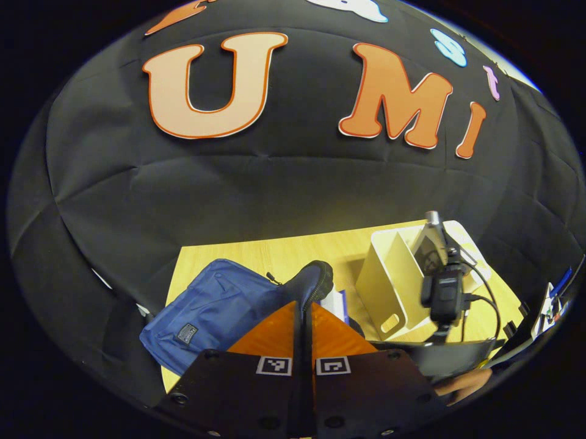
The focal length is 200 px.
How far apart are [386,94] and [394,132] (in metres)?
0.124

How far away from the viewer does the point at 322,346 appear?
0.079 meters

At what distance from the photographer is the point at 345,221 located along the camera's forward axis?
0.654 metres

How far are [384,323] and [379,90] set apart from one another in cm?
63.1

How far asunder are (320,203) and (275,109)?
0.329m

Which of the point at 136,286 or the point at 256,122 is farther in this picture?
the point at 136,286

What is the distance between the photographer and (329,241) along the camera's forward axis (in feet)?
2.117

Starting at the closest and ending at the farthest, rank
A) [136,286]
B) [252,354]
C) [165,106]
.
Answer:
[252,354] < [165,106] < [136,286]

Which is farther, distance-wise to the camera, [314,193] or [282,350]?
[314,193]

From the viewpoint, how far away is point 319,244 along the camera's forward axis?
631 mm

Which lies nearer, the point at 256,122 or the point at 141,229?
the point at 256,122

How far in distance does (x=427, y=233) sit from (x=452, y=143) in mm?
415

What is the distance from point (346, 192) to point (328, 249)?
0.214m

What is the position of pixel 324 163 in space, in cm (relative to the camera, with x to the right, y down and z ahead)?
(8.0, -16.3, 47.7)

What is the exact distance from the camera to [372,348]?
0.236 feet

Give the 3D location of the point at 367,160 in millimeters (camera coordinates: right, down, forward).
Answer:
(204, -186, 484)

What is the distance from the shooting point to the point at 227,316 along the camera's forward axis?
31.5 centimetres

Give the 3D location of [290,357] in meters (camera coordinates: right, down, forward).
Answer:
(-0.001, 0.073, 0.070)

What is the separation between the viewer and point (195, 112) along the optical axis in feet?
1.068

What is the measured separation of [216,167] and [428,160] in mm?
649

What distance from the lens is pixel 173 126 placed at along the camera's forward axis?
0.335m

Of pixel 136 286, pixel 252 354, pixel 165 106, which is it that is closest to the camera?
pixel 252 354

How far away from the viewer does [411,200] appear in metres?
0.641
